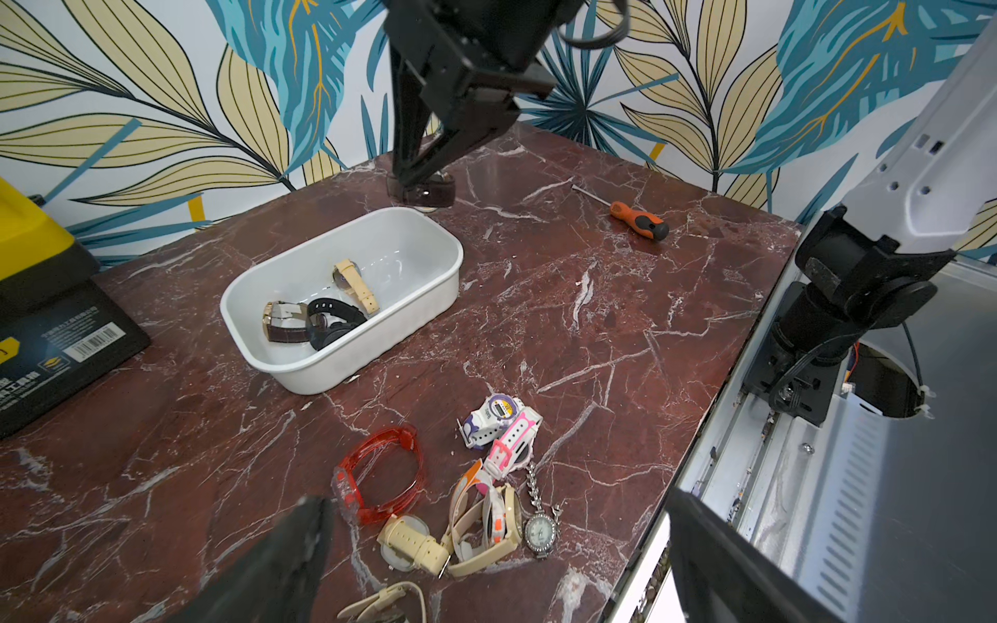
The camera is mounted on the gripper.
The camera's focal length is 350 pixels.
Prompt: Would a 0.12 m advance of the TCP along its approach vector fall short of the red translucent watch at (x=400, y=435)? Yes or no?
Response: yes

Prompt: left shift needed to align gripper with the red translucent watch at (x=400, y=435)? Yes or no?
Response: yes

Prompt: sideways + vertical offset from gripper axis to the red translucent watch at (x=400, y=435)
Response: left by 0.091 m, down by 0.158 m

